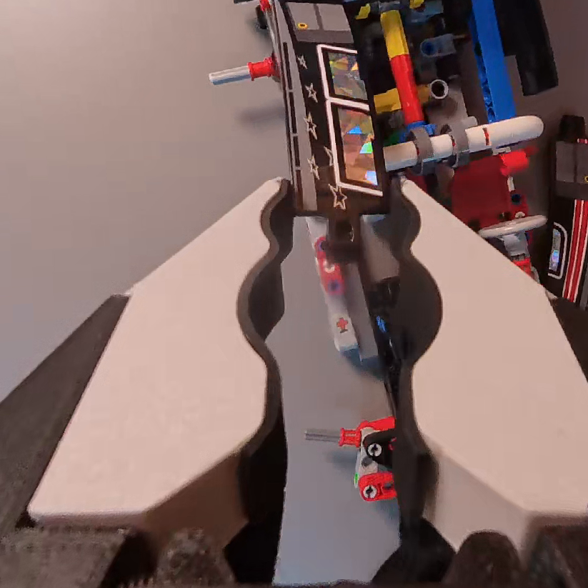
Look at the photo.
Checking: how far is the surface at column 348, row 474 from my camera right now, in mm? ~254 mm
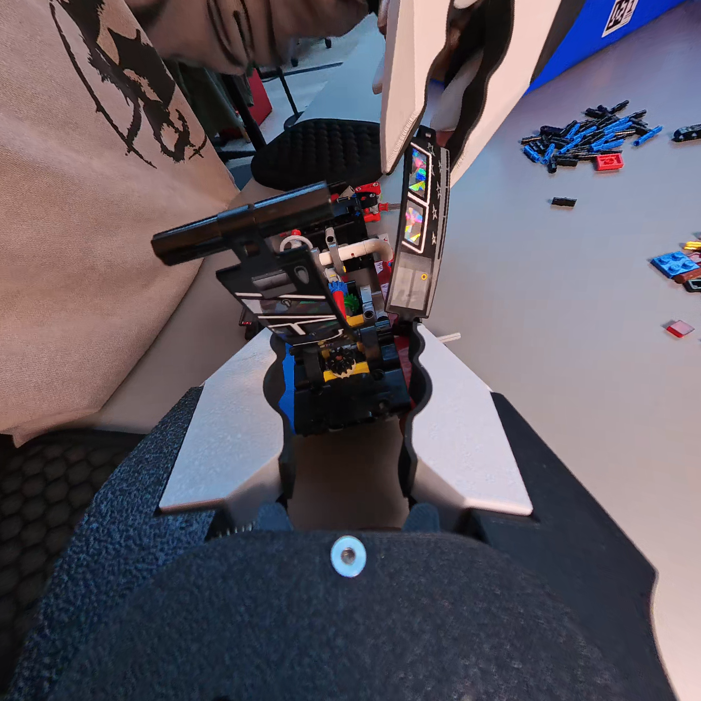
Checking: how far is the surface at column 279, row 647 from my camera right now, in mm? ~40 mm
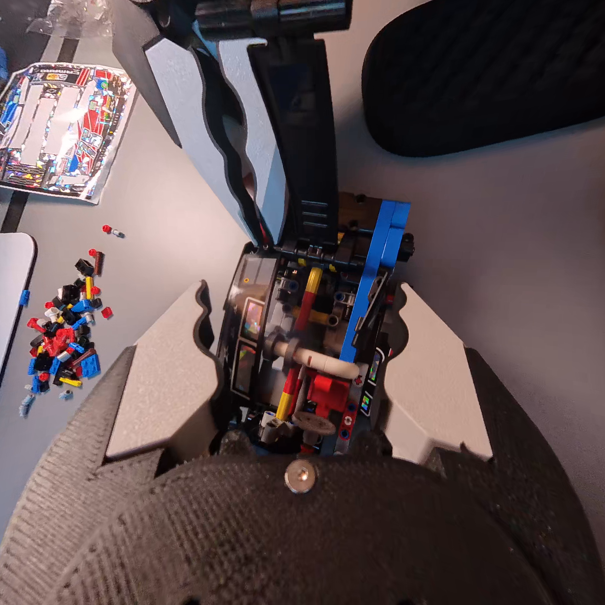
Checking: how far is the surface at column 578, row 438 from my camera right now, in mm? ~143 mm
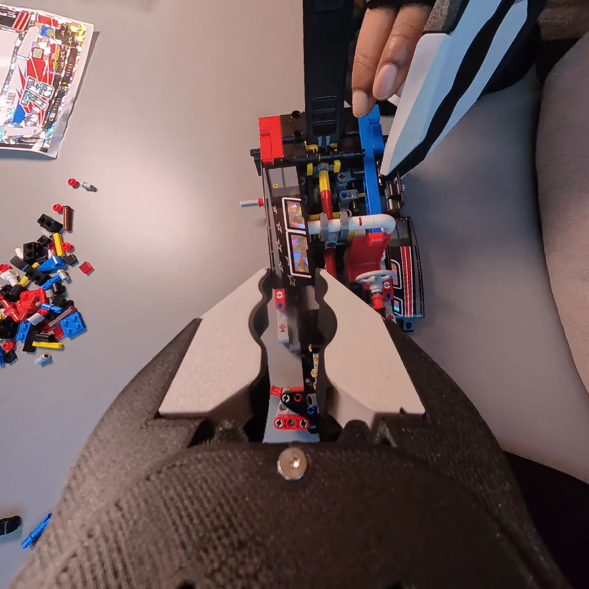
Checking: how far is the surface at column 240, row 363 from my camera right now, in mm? ~76 mm
